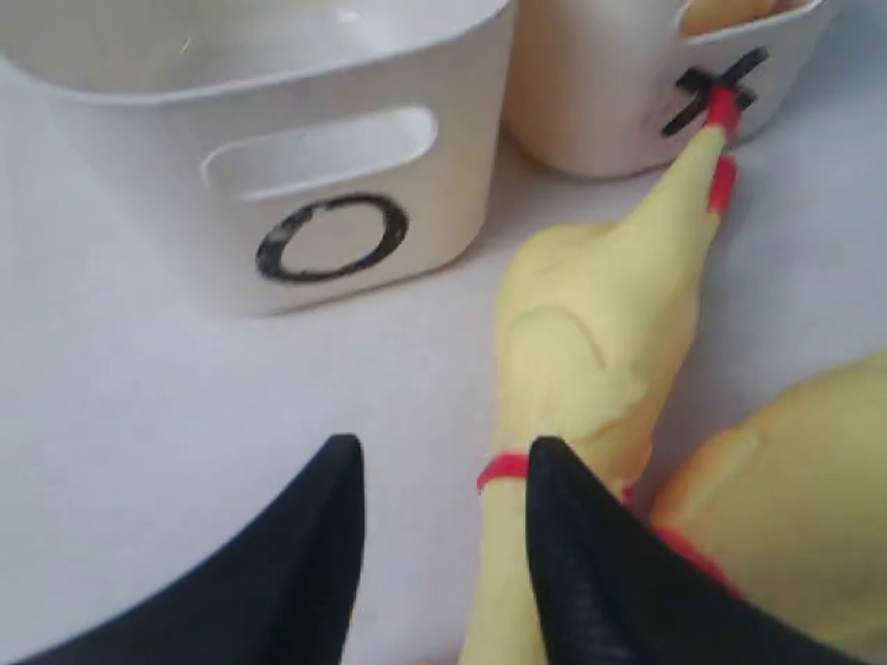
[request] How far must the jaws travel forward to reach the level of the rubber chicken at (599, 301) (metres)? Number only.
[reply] 0.110
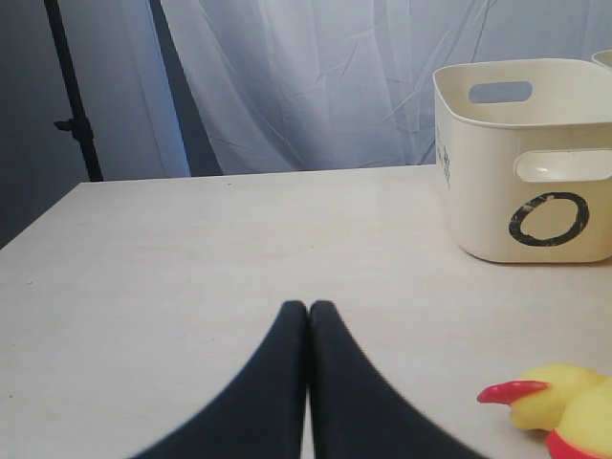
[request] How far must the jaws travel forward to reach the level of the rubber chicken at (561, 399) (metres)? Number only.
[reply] 0.109
